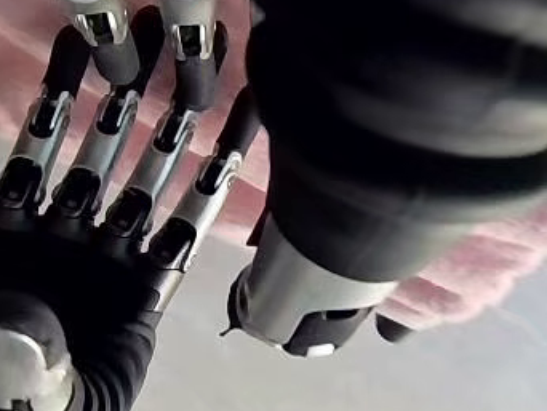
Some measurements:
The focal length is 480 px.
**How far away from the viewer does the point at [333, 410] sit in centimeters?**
53.4

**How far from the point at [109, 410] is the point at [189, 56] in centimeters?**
10.7

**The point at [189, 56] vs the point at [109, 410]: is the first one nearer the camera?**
No

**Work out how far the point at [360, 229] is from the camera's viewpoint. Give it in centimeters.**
7.7

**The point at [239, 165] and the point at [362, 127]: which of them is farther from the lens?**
point at [239, 165]

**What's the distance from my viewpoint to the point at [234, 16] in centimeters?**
17.4

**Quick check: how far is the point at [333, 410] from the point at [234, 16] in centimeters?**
46.5

